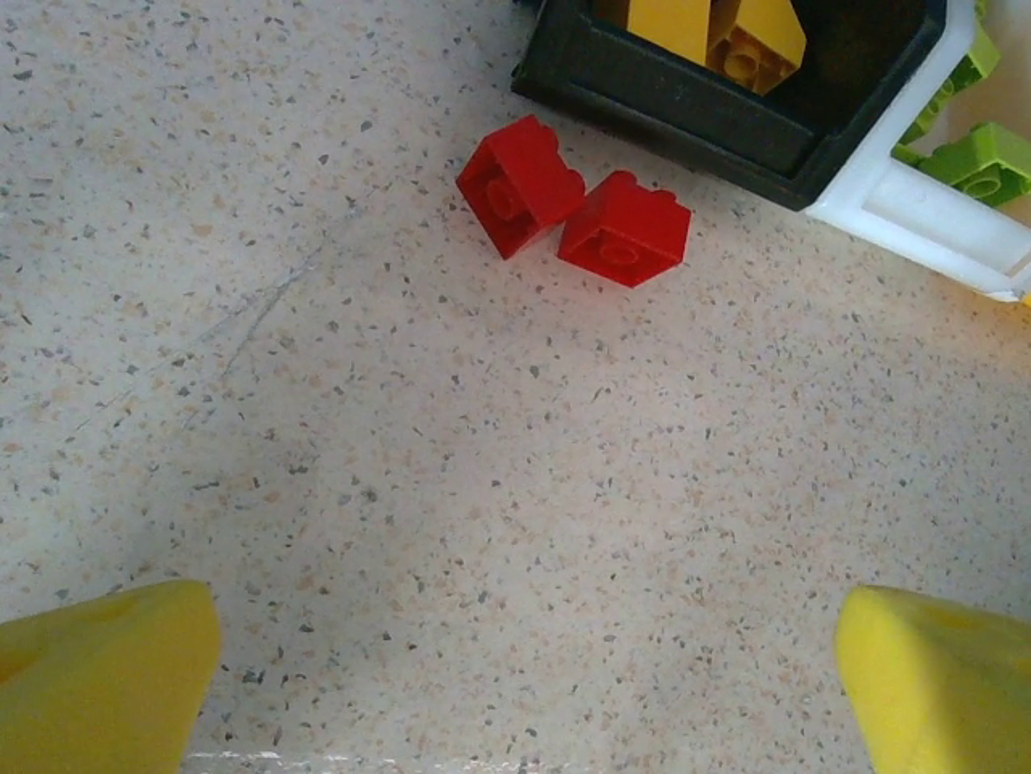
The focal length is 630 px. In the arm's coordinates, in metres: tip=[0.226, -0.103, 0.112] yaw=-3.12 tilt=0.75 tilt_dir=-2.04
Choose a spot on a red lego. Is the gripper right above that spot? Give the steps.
Red lego: at (517, 184)
Where the gripper would land: (386, 555)
Gap right in the image ~ 0.027 m
Gap up in the image ~ 0.107 m
Image right, in the arm's axes = (cos(yaw), sin(yaw)) = (cos(-3.12), sin(-3.12)) = (-1.000, -0.022)
Image up, in the arm's axes = (-sin(yaw), cos(yaw)) = (0.022, -1.000)
Move = gap right * image right + gap up * image up = 0.027 * (-1.000, -0.022) + 0.107 * (0.022, -1.000) = (-0.025, -0.108) m
Target = tip + move = (0.226, -0.103) + (-0.025, -0.108) = (0.201, -0.211) m
Distance to move = sqrt((-0.025)**2 + (-0.108)**2) = 0.111 m
Lined up (within 0.02 m)? 0.111 >= 0.02, so no
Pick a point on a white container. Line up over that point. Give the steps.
White container: at (878, 200)
Where the gripper would land: (386, 555)
Gap right in the image ~ 0.169 m
Gap up in the image ~ 0.126 m
Image right, in the arm's axes = (cos(yaw), sin(yaw)) = (cos(-3.12), sin(-3.12)) = (-1.000, -0.022)
Image up, in the arm's axes = (-sin(yaw), cos(yaw)) = (0.022, -1.000)
Move = gap right * image right + gap up * image up = 0.169 * (-1.000, -0.022) + 0.126 * (0.022, -1.000) = (-0.166, -0.130) m
Target = tip + move = (0.226, -0.103) + (-0.166, -0.130) = (0.060, -0.233) m
Distance to move = sqrt((-0.166)**2 + (-0.130)**2) = 0.211 m
Already lined up (within 0.02 m)? 0.211 >= 0.02, so no
